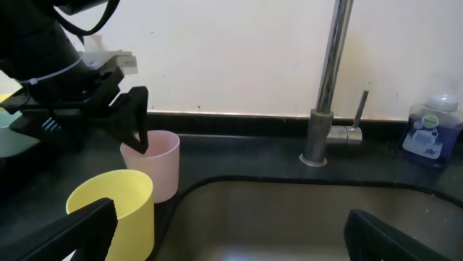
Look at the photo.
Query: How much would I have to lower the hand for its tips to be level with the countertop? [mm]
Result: The tool tip's height over the countertop is 169 mm.
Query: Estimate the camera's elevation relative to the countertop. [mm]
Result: The camera is 245 mm above the countertop.
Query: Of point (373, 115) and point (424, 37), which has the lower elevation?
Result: Of point (373, 115) and point (424, 37), point (373, 115) is lower.
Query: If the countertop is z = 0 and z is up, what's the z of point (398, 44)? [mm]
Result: Point (398, 44) is 190 mm above the countertop.
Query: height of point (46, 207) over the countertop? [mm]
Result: Measured up from the countertop, point (46, 207) is at 0 mm.
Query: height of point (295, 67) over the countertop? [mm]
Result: Measured up from the countertop, point (295, 67) is at 145 mm.
